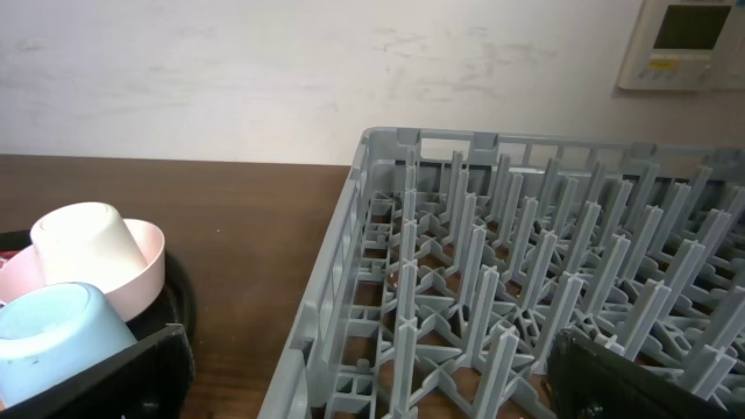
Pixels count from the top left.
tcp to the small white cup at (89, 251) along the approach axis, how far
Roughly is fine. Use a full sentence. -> The axial distance from the jaws to the small white cup at (89, 251) is 7 in.
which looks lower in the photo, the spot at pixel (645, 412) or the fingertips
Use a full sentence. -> In the photo, the spot at pixel (645, 412) appears lower than the fingertips.
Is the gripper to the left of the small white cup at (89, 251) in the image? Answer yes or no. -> No
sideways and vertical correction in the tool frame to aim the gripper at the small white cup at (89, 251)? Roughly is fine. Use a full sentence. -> In the end effector's frame, pointing the fingers straight at the small white cup at (89, 251) calls for a shift of 9 in left and 3 in down.
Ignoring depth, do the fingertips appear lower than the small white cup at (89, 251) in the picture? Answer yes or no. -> Yes.
